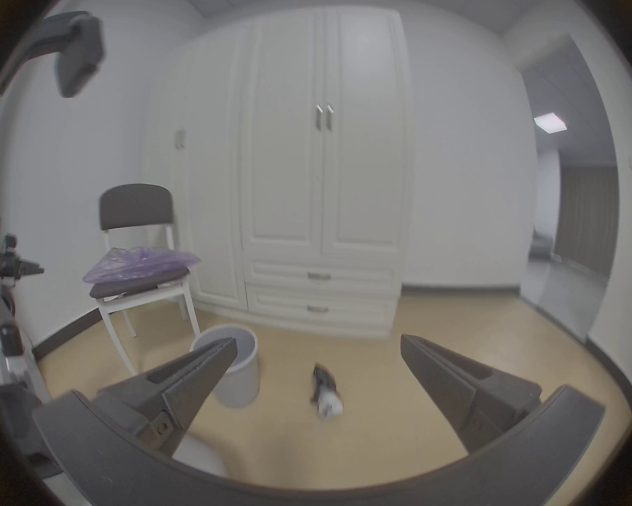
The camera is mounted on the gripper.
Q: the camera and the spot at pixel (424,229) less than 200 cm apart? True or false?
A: True
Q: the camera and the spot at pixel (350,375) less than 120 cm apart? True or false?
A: True
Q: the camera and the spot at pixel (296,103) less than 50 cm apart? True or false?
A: False
